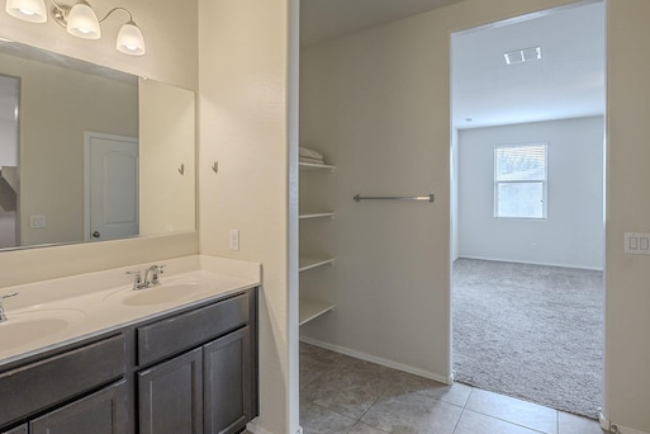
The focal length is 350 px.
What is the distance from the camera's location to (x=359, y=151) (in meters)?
2.85

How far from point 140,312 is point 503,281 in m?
5.43

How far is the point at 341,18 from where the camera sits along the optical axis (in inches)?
100

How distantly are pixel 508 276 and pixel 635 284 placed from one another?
414 cm

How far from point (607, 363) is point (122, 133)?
3.00 metres

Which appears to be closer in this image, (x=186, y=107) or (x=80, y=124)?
(x=80, y=124)

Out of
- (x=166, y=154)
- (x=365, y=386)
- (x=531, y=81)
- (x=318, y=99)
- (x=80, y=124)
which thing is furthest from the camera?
(x=531, y=81)

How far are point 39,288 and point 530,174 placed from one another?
7358 millimetres

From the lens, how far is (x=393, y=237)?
2.73 m

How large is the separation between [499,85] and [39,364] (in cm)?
491

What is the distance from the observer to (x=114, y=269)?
181cm

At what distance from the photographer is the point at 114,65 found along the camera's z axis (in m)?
1.76

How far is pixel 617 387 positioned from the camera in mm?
2065

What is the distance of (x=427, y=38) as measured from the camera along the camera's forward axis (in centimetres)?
249

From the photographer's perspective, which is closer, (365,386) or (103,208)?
(103,208)

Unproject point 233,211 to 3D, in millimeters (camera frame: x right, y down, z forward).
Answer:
(-547, -38, 2048)

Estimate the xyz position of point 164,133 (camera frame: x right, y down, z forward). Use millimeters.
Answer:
(-984, -509, 2049)

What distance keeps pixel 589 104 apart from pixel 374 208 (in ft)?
15.2

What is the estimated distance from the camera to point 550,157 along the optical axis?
6439 mm

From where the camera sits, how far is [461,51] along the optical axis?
329cm

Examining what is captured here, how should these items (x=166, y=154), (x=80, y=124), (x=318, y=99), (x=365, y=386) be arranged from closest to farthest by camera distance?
(x=80, y=124), (x=166, y=154), (x=365, y=386), (x=318, y=99)

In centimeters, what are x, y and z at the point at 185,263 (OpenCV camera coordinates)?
(-87, 28, 214)
